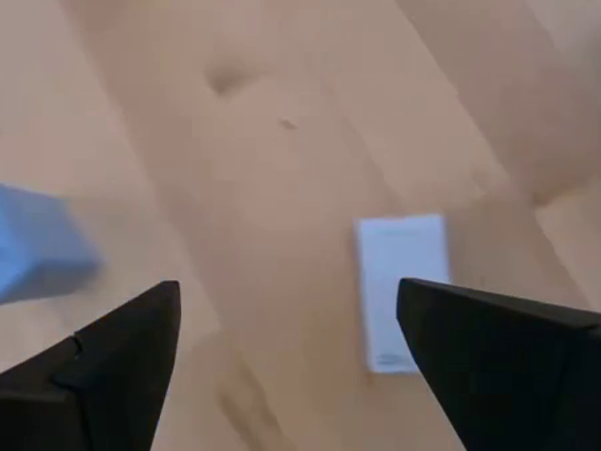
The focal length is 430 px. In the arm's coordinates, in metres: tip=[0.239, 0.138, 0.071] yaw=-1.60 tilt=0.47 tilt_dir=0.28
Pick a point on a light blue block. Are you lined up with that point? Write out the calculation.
Light blue block: pixel (3, 259)
Where the gripper would land: (308, 286)
Gap right in the image ≈ -0.107 m
Gap up in the image ≈ 0.012 m
Image right, in the arm's axes = (cos(yaw), sin(yaw)) = (cos(-1.60), sin(-1.60)) = (-0.029, -1.000)
Image up, in the arm's axes = (-sin(yaw), cos(yaw)) = (1.000, -0.029)
Move = gap right × image right + gap up × image up = -0.107 × (-0.029, -1.000) + 0.012 × (1.000, -0.029) = (0.015, 0.107) m
New position = tip + move = (0.239, 0.138) + (0.015, 0.107) = (0.254, 0.245) m
Distance to move = √(0.015² + 0.107²) = 0.108 m
Lined up (within 0.02 m)? 0.108 ≥ 0.02, so no
